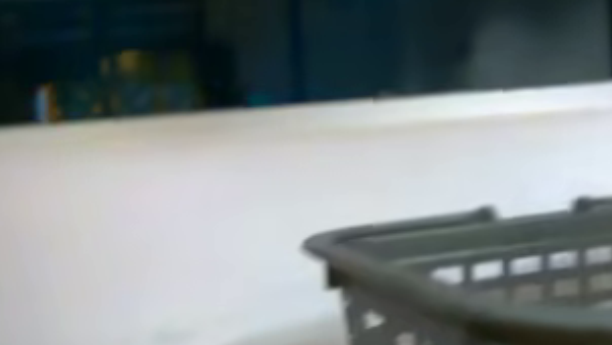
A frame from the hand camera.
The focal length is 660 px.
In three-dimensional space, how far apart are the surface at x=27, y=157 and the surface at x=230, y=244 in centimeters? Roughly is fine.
They're about 21 cm apart.
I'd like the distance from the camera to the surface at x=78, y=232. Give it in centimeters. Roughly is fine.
Around 62 cm.
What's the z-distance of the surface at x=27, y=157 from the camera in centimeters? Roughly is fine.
It's roughly 61 cm from the lens.
